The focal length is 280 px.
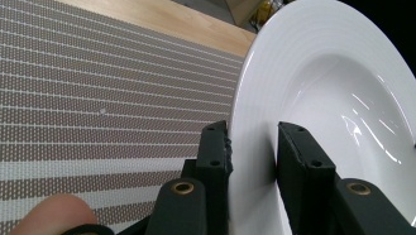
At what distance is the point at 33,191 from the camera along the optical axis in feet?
0.532

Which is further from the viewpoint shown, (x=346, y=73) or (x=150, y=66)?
(x=150, y=66)

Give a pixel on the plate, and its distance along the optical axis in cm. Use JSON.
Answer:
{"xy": [340, 93], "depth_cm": 16.8}

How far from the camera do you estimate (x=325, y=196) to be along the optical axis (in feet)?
0.227

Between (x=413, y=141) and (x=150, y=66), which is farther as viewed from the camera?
(x=150, y=66)

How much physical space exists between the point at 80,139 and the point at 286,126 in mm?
153

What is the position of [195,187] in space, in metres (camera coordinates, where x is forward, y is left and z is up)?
(0.068, 0.003, -0.018)

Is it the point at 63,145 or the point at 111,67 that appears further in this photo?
the point at 111,67

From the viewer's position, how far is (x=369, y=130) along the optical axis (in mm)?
177

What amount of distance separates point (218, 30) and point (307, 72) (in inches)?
10.60

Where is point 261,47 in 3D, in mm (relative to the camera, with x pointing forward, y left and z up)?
(104, -20, 27)

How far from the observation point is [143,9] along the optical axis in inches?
12.46

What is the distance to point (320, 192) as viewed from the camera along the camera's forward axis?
0.227 feet

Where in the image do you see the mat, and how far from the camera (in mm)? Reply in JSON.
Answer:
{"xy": [75, 105], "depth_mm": 207}

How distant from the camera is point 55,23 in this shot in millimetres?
238

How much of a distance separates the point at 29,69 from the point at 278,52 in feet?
0.584

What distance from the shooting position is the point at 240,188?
0.085 metres

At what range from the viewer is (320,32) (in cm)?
14.1

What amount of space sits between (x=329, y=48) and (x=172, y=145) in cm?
14.4
